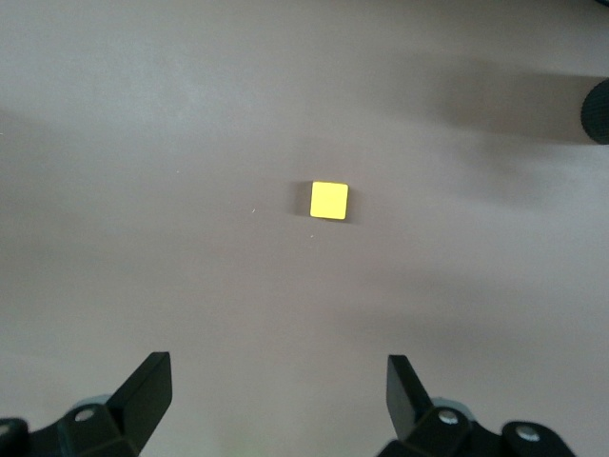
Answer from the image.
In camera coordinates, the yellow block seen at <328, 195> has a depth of 20.9 inches.
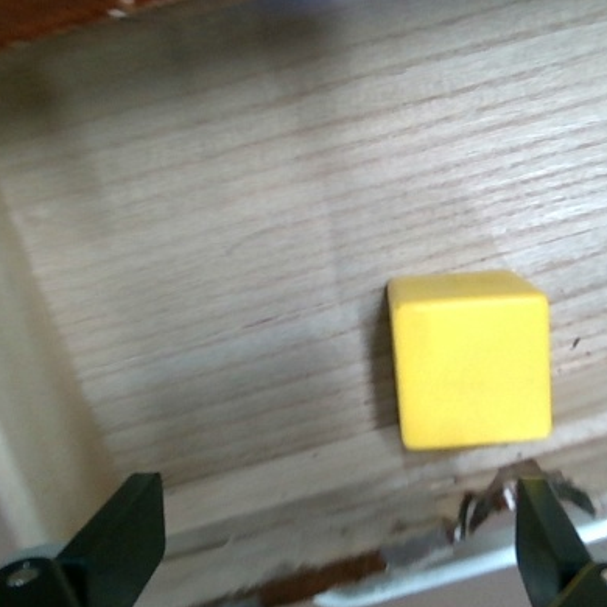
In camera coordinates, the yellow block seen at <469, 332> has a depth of 7.3 inches.
